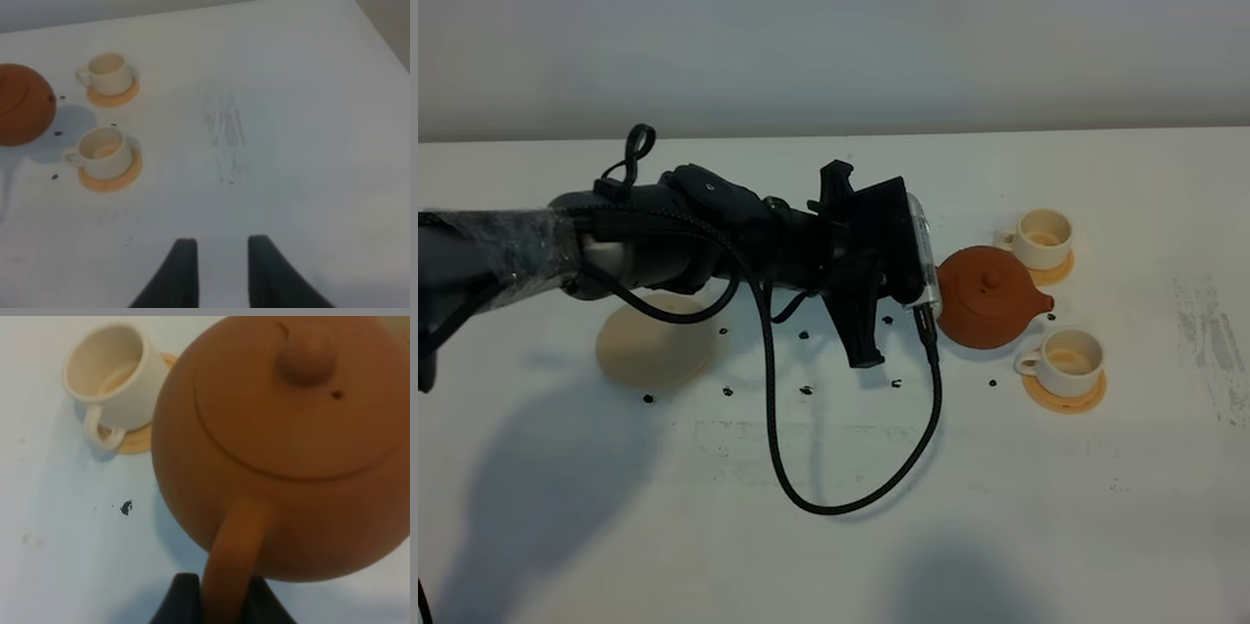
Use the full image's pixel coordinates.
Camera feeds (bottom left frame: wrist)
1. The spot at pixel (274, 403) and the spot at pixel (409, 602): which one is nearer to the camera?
the spot at pixel (274, 403)
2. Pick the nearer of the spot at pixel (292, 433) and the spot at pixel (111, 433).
the spot at pixel (292, 433)
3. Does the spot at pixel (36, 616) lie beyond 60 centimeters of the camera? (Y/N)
N
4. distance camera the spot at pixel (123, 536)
25.6 centimeters
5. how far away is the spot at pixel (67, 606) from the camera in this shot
25.0 centimeters
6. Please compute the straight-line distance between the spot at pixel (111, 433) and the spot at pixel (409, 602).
17.9 centimeters
